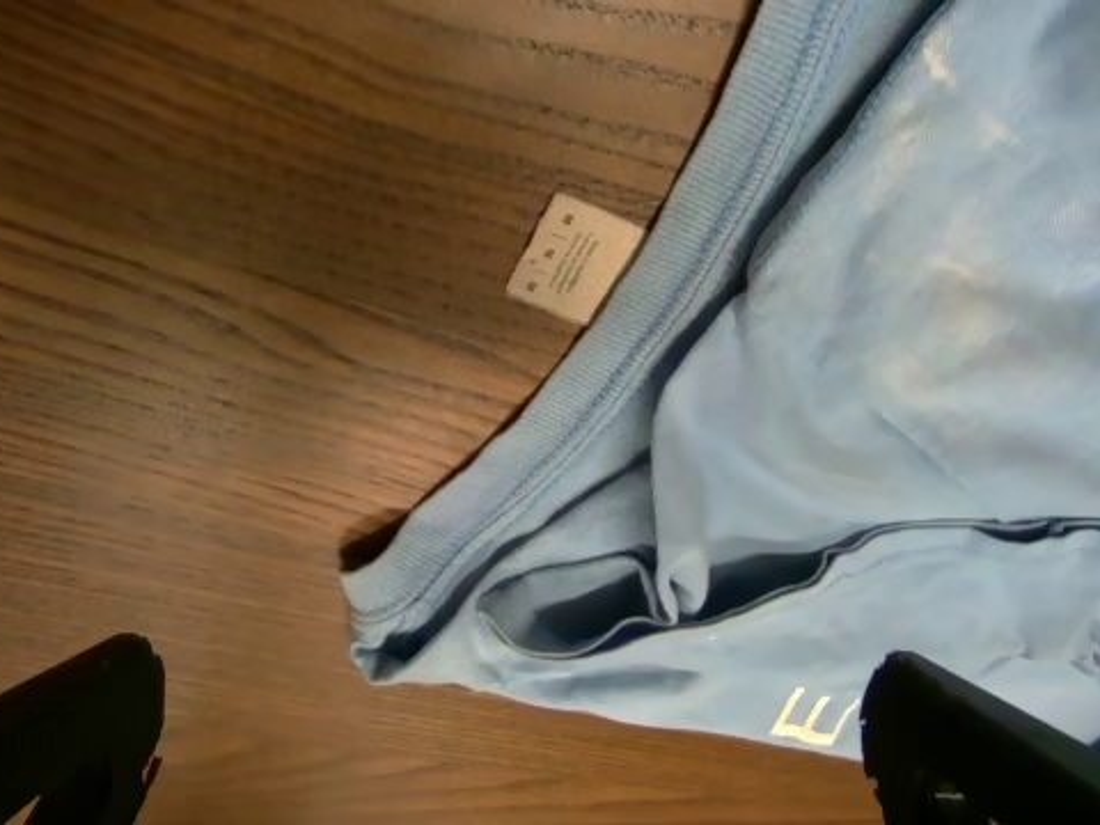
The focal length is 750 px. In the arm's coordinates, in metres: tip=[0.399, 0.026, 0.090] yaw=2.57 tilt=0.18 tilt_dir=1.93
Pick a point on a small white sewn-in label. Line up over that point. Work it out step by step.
Small white sewn-in label: at (585, 241)
Spot straight below the gripper: (454, 337)
Offset right in the image ~ 0.030 m
Offset up in the image ~ 0.022 m
Image right, in the arm's axes = (cos(yaw), sin(yaw)) = (cos(2.57), sin(2.57)) = (-0.841, 0.541)
Image up, in the arm's axes = (-sin(yaw), cos(yaw)) = (-0.541, -0.841)
Move = offset right * image right + offset up * image up = 0.030 * (-0.841, 0.541) + 0.022 * (-0.541, -0.841) = (-0.037, -0.002) m
Goal = tip + move = (0.399, 0.026) + (-0.037, -0.002) = (0.362, 0.024) m
Distance to move = sqrt((-0.037)**2 + (-0.002)**2) = 0.037 m
Already lined up (within 0.02 m)? 0.037 >= 0.02, so no
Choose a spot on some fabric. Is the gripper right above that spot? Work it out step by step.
Fabric: at (874, 445)
Spot straight below the gripper: (454, 337)
Offset right in the image ~ 0.109 m
Offset up in the image ~ -0.033 m
Image right, in the arm's axes = (cos(yaw), sin(yaw)) = (cos(2.57), sin(2.57)) = (-0.841, 0.541)
Image up, in the arm's axes = (-sin(yaw), cos(yaw)) = (-0.541, -0.841)
Move = offset right * image right + offset up * image up = 0.109 * (-0.841, 0.541) + (-0.033) * (-0.541, -0.841) = (-0.074, 0.087) m
Goal = tip + move = (0.399, 0.026) + (-0.074, 0.087) = (0.325, 0.113) m
Distance to move = sqrt((-0.074)**2 + 0.087**2) = 0.114 m
Lined up (within 0.02 m)? 0.114 >= 0.02, so no
